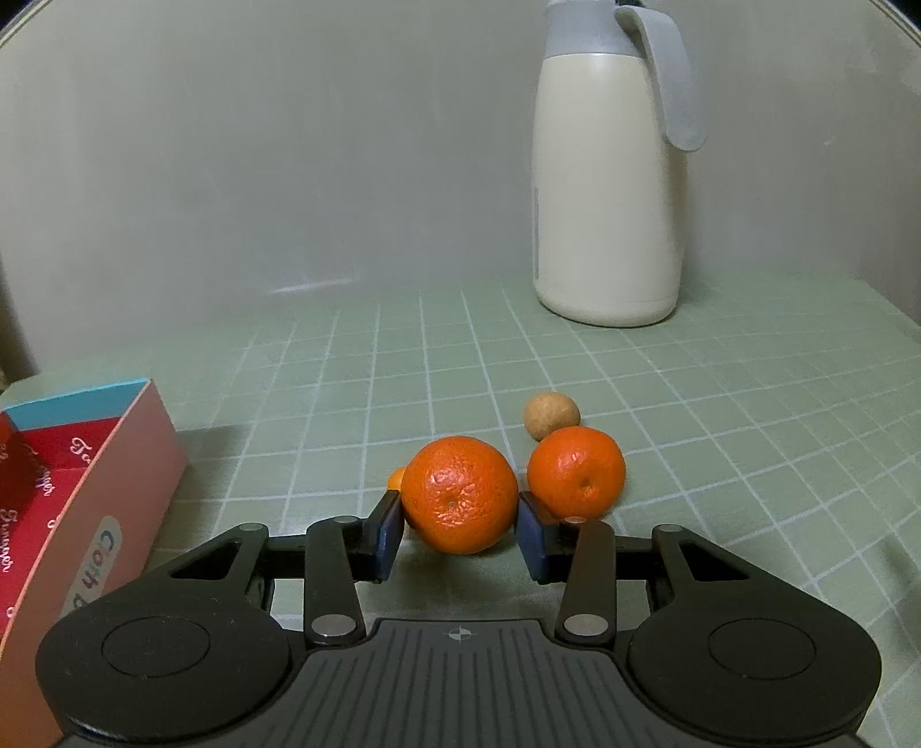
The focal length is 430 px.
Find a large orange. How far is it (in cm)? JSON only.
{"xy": [458, 495], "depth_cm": 13.8}
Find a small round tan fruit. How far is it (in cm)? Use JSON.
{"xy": [551, 415], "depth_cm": 20.8}
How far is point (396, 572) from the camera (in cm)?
16.2
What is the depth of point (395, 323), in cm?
36.3
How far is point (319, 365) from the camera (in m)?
0.31
